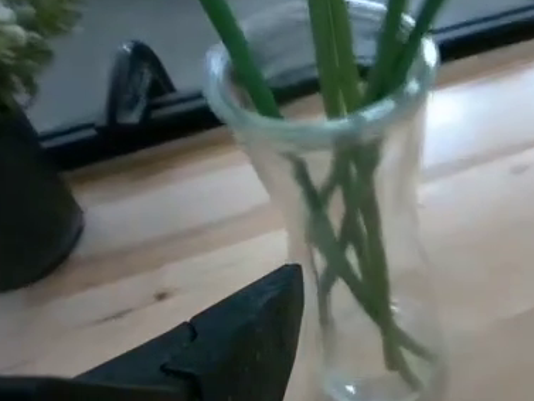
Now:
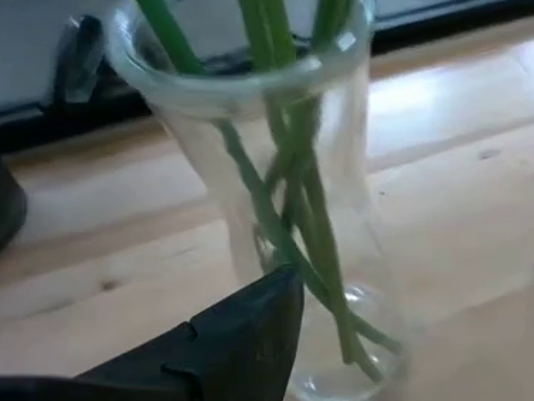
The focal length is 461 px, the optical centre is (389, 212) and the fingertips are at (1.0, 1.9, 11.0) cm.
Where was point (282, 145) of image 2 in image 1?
[345, 176]
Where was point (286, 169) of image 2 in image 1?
[347, 196]
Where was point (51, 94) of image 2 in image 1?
[105, 116]
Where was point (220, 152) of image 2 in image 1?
[289, 181]
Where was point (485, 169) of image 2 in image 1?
[517, 183]
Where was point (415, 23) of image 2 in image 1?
[448, 41]
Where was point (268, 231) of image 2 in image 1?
[323, 250]
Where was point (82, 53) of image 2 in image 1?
[132, 77]
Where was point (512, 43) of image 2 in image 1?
out of view
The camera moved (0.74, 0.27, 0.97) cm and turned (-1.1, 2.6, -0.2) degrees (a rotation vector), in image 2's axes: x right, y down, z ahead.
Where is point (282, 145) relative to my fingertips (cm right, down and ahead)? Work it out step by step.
Match in image 1: (345, 176)
Lens distortion: small
Corrected for the turn = (345, 176) rotated by (1.1, -2.6, 0.2) degrees = (324, 167)
Shift in x = 324 - 282 = 42 px
Pixels from centre = 324 - 389 = -65 px
Depth = (focal length * move right - pixels from centre * move ahead) / shift = (461 * 0.74 - (-65) * 0.97) / 42 = (341.14 - (-63.05)) / 42 = 404.19 / 42 = 9.6 cm
Right of the camera = (x - centre x) * depth / focal length = (282 - 389) * 9.6 / 461 = -2.2 cm
Down from the camera = (y - centre y) * depth / focal length = (145 - 212) * 9.6 / 461 = -1.4 cm
From the fingertips = (right, down, depth) - fingertips = (-2.2, -1.4, 9.6) - (1.0, 1.9, 11.0) = (-3.2, -3.3, -1.4) cm
Is that point where the fingertips would close? no
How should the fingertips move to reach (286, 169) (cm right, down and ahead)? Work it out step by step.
Match in image 1: (347, 196)
Lens distortion: small
Corrected for the turn = (347, 196) rotated by (1.1, -2.6, 0.2) degrees = (326, 187)
Shift in x = 326 - 286 = 40 px
Pixels from centre = 326 - 389 = -63 px
Depth = (focal length * move right - pixels from centre * move ahead) / shift = (461 * 0.74 - (-63) * 0.97) / 40 = (341.14 - (-61.11)) / 40 = 402.25 / 40 = 10.1 cm
Right of the camera = (x - centre x) * depth / focal length = (286 - 389) * 10.1 / 461 = -2.3 cm
Down from the camera = (y - centre y) * depth / focal length = (169 - 212) * 10.1 / 461 = -0.9 cm
From the fingertips = (right, down, depth) - fingertips = (-2.3, -0.9, 10.1) - (1.0, 1.9, 11.0) = (-3.3, -2.8, -0.9) cm
Is that point where the fingertips would close? no
